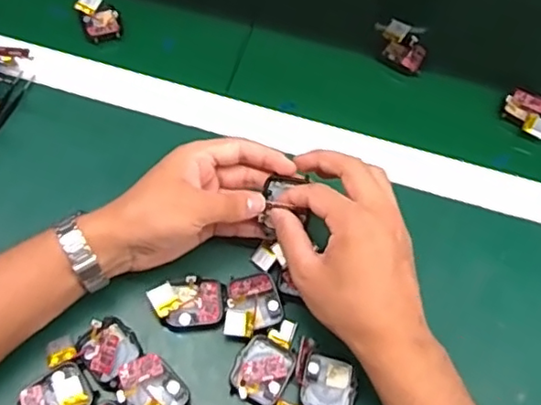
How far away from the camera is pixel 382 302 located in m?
0.378

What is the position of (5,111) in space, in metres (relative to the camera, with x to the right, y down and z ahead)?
(-0.231, -0.080, 0.509)

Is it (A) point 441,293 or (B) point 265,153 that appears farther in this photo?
(A) point 441,293

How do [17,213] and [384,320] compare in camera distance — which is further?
[17,213]

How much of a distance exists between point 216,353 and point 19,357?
138 millimetres

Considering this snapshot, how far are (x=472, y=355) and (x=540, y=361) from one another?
0.048 metres

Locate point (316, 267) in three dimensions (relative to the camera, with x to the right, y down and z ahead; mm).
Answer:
(29, 42, 394)

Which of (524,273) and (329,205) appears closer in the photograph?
(329,205)

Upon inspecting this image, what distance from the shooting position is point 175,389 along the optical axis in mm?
415

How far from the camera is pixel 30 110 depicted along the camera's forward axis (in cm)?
52.1

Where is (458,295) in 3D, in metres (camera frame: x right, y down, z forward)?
(0.147, 0.073, 0.490)

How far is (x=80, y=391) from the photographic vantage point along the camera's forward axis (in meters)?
0.405

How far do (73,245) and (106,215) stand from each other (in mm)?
30

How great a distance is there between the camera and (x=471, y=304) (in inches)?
19.14

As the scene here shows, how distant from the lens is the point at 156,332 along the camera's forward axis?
1.446ft

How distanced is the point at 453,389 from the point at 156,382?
0.192m

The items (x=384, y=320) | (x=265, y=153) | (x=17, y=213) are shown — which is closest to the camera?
(x=384, y=320)

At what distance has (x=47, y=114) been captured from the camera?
52.6 centimetres

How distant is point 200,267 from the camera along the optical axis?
460 millimetres

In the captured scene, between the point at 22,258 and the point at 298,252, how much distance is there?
182 mm

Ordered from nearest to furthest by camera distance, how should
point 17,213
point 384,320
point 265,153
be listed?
point 384,320
point 265,153
point 17,213

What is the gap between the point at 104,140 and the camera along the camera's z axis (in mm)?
534

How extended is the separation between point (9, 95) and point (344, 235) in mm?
329
